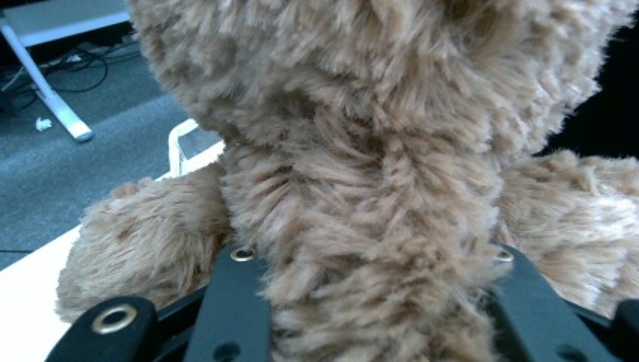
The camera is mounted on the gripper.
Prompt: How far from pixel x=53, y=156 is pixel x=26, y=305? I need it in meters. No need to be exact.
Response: Around 1.22m.

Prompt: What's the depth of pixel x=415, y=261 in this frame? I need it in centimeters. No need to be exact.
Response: Its depth is about 7cm.

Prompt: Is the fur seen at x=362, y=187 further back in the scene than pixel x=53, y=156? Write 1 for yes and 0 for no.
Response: 0

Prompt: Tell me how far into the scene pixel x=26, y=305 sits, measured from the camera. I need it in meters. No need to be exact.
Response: Its depth is about 0.38m.

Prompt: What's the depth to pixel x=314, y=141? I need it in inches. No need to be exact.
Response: 3in or so.

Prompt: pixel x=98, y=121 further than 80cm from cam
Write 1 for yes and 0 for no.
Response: 1

